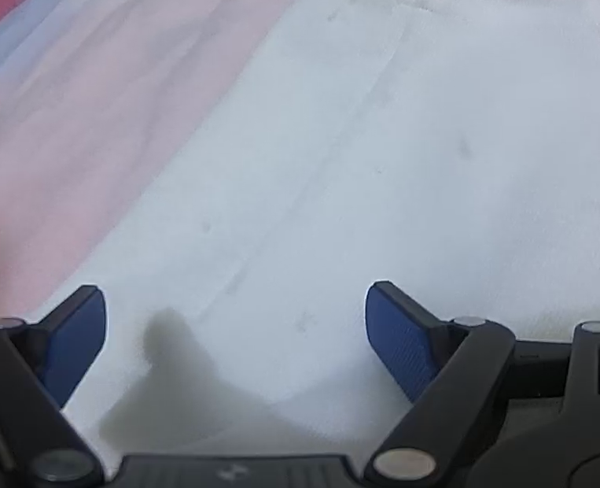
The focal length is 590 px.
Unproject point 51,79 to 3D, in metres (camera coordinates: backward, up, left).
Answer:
(-0.309, 0.094, 0.144)

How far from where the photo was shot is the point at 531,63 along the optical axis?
171 millimetres

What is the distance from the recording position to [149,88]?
10.40 inches

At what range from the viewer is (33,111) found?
11.65 inches

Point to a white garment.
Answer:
(462, 174)

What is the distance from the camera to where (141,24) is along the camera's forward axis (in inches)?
11.82

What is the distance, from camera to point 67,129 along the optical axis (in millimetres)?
272

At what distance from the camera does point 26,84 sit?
1.045 ft

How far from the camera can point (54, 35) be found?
13.38 inches

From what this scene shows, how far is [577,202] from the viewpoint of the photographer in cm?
14.2

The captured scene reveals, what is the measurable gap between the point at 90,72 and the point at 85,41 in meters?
0.04

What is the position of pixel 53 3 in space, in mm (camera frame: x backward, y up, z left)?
(-382, 177, 182)
